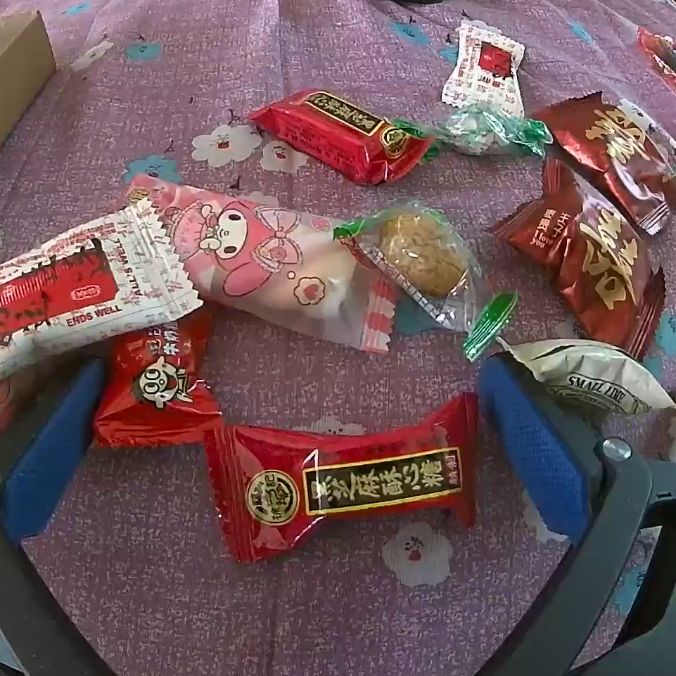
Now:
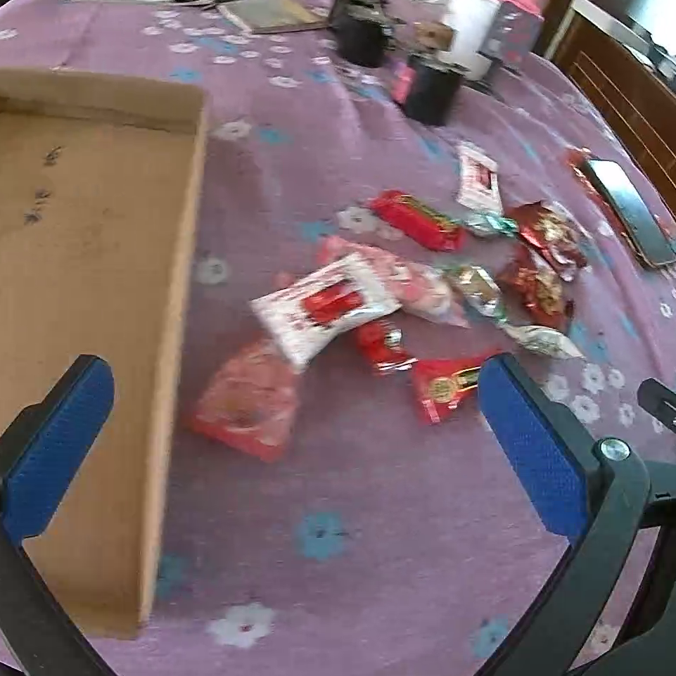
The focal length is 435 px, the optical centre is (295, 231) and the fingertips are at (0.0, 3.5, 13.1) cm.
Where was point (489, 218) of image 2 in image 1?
[493, 121]
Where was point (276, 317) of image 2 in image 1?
out of view
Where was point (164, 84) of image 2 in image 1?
[4, 19]
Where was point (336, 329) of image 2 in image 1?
[21, 349]
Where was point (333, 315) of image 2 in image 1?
[27, 321]
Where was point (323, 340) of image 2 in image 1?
out of view
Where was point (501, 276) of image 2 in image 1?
[504, 228]
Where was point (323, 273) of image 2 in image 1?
[60, 242]
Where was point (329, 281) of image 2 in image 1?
[55, 255]
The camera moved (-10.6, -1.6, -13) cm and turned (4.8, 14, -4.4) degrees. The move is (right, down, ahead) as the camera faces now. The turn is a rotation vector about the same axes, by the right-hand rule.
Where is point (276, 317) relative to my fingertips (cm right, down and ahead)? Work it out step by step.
Same point in image 1: out of view, so can't triangulate
Depth ≈ 19.2 cm
Right of the camera = (x − centre x) × depth / focal length = (276 − 295) × 19.2 / 435 = -0.8 cm
Down from the camera = (y − centre y) × depth / focal length = (317 − 231) × 19.2 / 435 = 3.8 cm
From the fingertips = (right, down, depth) − fingertips = (-0.8, 3.8, 19.2) − (0.0, 3.5, 13.1) = (-0.8, 0.3, 6.1) cm
Between the fingers? no
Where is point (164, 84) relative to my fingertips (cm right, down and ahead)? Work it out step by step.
Same point in image 1: (4, 19)
Lens distortion: too large to triangulate
Depth ≈ 27.4 cm
Right of the camera ≈ -8.9 cm
Down from the camera ≈ -9.9 cm
From the fingertips = (right, down, depth) − fingertips = (-8.9, -9.9, 27.4) − (0.0, 3.5, 13.1) = (-8.9, -13.4, 14.3) cm
Between the fingers? no
